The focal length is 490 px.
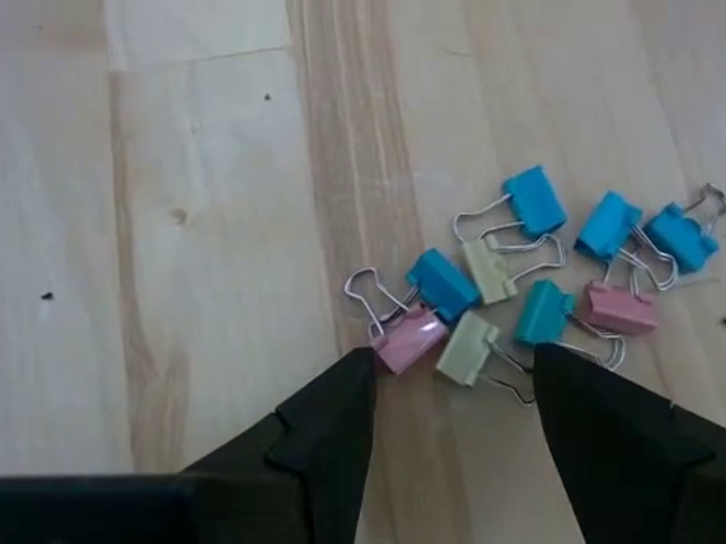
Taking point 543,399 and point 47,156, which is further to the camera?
point 47,156

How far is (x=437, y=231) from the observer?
109mm

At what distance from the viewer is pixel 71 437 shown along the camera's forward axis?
104 mm

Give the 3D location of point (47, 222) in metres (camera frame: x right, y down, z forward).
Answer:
(-0.069, -0.011, 0.113)

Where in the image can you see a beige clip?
(465, 351)

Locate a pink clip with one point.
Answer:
(409, 339)

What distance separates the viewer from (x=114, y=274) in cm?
11.0

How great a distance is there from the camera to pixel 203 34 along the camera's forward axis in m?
0.121

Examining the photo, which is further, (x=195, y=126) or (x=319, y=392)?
(x=195, y=126)

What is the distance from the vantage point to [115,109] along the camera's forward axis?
0.386 feet

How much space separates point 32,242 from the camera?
0.368 feet

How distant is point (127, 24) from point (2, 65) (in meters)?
0.029

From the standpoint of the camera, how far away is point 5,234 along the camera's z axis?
11.3 cm

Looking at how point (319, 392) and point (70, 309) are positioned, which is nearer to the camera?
point (319, 392)

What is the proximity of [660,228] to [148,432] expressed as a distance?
4.64 inches

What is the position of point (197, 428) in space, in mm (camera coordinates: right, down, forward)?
(-34, 32, 103)

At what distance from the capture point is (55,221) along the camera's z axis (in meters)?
0.113

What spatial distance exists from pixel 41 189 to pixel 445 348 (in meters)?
0.096

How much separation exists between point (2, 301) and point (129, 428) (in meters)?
0.039
